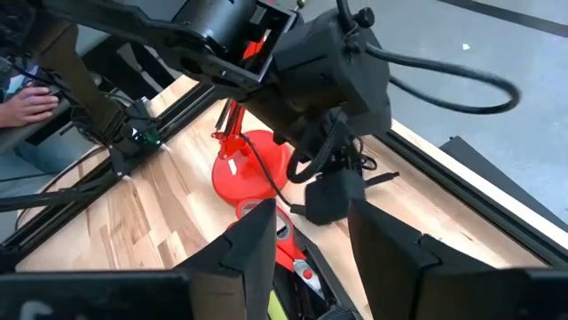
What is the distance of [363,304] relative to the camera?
0.355 metres

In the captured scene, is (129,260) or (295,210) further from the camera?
(129,260)

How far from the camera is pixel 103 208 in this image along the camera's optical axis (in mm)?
620

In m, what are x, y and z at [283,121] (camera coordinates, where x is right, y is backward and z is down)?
(-0.006, -0.275, -0.037)

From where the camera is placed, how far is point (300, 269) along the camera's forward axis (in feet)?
1.090

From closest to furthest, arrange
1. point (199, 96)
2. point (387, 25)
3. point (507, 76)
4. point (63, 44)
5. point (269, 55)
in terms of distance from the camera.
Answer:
point (269, 55) < point (63, 44) < point (199, 96) < point (507, 76) < point (387, 25)

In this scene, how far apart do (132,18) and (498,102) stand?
5.178ft

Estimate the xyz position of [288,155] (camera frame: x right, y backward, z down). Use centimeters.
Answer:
(-0.1, -50.1, -0.9)

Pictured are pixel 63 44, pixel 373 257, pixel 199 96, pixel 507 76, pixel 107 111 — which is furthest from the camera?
pixel 507 76

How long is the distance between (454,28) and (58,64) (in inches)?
75.46

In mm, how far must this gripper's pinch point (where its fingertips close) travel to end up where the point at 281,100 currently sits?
164

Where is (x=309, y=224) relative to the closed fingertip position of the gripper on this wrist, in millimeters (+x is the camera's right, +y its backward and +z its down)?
(19, -325, 78)

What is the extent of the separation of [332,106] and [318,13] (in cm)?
225.1

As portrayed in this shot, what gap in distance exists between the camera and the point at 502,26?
5.083 ft

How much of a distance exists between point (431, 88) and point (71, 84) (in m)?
1.556

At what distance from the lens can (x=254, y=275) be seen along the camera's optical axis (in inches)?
2.62

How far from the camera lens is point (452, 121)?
137.9 centimetres

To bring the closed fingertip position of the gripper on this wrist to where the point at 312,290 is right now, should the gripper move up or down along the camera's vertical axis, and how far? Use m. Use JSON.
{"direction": "down", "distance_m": 0.131}

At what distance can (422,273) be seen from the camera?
0.191 feet

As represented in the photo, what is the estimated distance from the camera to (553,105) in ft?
4.089

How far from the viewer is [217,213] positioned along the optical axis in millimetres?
505

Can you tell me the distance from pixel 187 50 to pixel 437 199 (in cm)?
35.1

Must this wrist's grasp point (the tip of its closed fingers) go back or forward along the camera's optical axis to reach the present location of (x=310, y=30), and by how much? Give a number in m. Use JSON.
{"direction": "forward", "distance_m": 0.096}

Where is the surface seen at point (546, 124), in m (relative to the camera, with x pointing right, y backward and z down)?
(1.094, -1.215, -0.151)

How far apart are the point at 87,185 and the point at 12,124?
0.416 m

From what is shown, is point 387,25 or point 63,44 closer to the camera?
point 63,44

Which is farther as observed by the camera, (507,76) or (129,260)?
(507,76)
